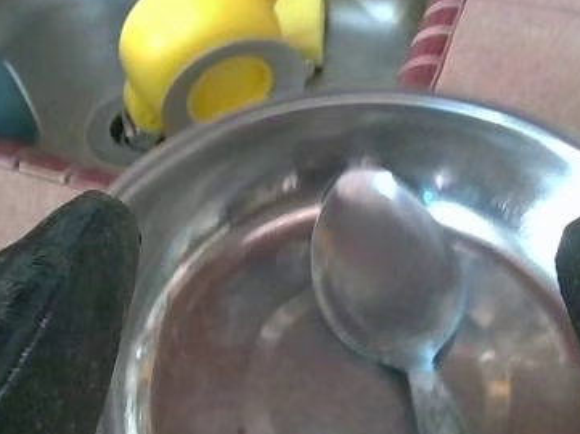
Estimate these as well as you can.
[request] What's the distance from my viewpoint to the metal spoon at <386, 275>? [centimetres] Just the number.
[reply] 16.8
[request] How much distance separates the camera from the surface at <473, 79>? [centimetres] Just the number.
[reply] 22.1
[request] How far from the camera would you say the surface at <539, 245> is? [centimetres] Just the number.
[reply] 16.6
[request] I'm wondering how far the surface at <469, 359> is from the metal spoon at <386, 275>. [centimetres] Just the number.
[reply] 2.9
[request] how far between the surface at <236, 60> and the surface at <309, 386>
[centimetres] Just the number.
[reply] 27.8
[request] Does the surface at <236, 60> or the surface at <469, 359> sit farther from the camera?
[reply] surface at <236, 60>
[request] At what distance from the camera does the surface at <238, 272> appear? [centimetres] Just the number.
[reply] 17.3
